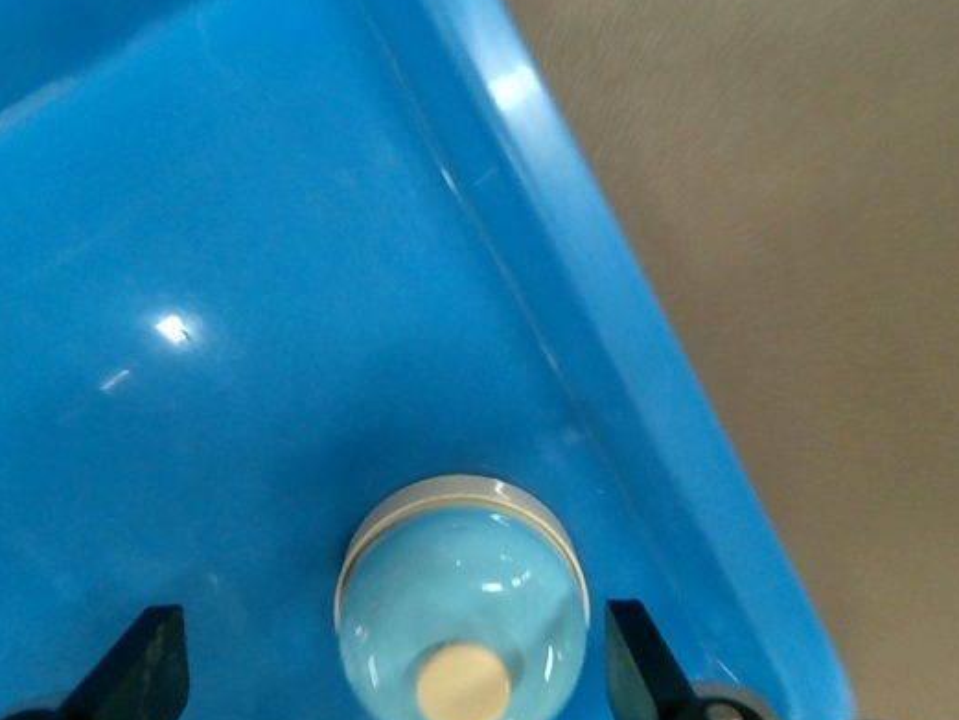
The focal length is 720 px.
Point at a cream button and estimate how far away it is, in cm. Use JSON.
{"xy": [464, 684], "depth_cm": 14.9}
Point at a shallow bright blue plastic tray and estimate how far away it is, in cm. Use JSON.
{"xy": [273, 133], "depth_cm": 16.8}
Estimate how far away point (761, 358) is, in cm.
17.9
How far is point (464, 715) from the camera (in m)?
0.15
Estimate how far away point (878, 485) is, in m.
0.18
